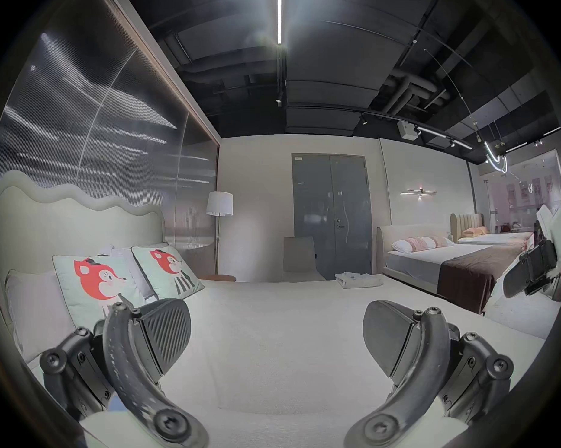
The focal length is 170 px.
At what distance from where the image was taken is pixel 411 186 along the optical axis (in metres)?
2.904

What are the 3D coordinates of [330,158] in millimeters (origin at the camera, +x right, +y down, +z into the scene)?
(946, -1230, 2979)

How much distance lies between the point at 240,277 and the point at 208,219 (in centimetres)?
110.8

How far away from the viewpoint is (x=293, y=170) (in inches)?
116.67

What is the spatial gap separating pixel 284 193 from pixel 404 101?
3224 millimetres

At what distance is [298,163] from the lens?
9.748 ft

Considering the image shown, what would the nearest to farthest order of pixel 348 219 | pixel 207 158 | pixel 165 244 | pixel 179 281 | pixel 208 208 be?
pixel 179 281 → pixel 165 244 → pixel 208 208 → pixel 207 158 → pixel 348 219

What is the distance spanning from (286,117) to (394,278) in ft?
10.509

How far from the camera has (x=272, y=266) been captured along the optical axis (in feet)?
9.306

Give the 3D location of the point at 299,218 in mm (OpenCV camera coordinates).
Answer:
(319, -87, 2916)

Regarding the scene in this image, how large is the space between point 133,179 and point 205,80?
8.183ft

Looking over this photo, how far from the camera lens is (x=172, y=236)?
1.627 metres

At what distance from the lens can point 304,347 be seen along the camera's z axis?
0.491 metres

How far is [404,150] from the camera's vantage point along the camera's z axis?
2960 mm

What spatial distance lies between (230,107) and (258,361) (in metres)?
4.060

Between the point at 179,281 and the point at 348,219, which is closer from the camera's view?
the point at 179,281

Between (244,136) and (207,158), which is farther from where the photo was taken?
(244,136)

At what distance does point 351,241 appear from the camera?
290.3cm

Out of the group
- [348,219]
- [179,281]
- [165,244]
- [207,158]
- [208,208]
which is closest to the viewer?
[179,281]

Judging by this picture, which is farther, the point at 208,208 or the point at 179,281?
the point at 208,208

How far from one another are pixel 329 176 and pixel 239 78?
8.409ft

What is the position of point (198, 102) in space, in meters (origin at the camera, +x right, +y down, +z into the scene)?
(-1.807, -2.659, 2.865)

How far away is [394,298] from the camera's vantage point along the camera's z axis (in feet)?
2.545
